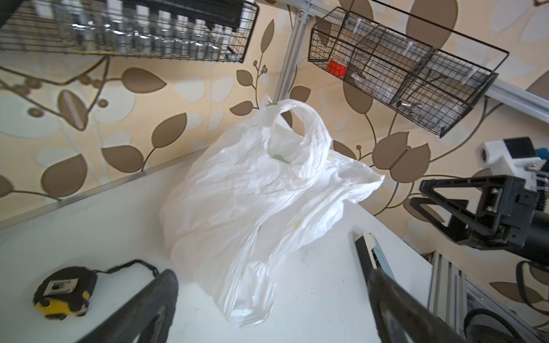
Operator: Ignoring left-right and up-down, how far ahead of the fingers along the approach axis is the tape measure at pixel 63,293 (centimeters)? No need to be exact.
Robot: Estimated 12 cm.
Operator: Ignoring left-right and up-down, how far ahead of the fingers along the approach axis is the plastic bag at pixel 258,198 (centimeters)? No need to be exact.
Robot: Estimated 14 cm.
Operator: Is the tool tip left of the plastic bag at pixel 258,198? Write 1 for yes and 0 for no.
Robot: 0
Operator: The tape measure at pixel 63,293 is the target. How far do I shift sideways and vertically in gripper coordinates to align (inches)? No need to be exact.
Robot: It's 12 in to the left and 8 in down in the gripper's frame.
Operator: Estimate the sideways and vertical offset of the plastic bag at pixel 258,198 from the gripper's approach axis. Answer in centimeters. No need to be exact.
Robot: To center the plastic bag at pixel 258,198 on the tool axis, the gripper moves 2 cm to the left and 5 cm down.
